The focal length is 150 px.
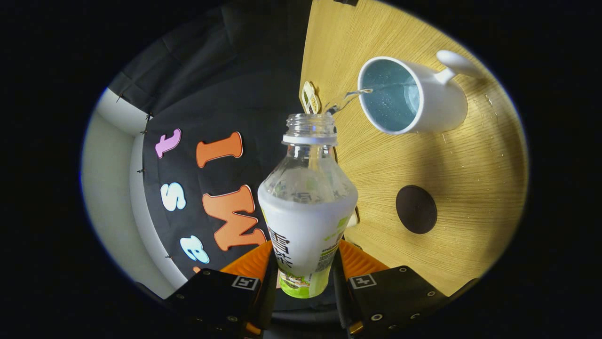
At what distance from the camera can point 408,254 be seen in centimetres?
29.0

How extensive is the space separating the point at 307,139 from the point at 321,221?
4.9 cm

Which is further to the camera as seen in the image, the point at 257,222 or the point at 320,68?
the point at 257,222

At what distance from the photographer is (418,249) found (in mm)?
254

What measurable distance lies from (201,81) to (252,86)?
0.505 metres

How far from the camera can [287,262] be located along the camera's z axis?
0.320ft

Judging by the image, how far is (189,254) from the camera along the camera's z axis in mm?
652

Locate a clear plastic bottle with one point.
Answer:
(306, 206)

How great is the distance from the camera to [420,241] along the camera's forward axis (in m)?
0.251

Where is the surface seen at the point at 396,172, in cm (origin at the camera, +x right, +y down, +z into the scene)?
(20.9, -0.8, 30.9)

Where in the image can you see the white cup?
[442,106]

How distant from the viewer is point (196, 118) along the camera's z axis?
77.6 centimetres

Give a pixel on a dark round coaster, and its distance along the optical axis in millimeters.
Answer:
[416, 209], 258 millimeters

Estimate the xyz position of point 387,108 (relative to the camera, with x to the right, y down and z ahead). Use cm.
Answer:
(8.8, -8.3, 13.3)

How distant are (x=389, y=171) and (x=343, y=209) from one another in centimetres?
31.5

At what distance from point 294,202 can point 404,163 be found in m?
0.302

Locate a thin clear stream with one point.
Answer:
[348, 98]

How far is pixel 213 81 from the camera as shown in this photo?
2.636 feet

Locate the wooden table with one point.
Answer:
(470, 188)

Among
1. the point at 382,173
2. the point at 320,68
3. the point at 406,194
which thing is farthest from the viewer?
the point at 320,68

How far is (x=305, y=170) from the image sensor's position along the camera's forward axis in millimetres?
83
